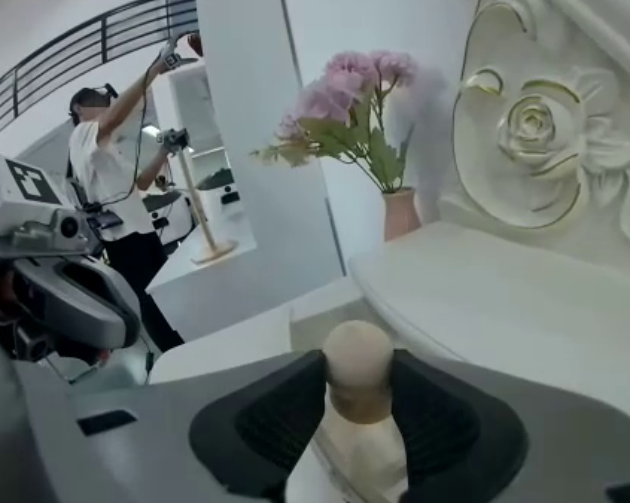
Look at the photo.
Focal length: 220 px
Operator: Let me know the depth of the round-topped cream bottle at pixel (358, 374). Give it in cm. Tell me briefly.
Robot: Its depth is about 9.5 cm.
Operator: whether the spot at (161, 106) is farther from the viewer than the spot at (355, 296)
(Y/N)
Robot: Y
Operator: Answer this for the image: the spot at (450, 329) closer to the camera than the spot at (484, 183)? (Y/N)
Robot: Y
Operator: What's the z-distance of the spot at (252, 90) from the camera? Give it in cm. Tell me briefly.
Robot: Roughly 53.2 cm from the viewpoint.
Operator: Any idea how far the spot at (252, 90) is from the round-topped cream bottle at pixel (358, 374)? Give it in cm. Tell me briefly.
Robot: 68.8 cm
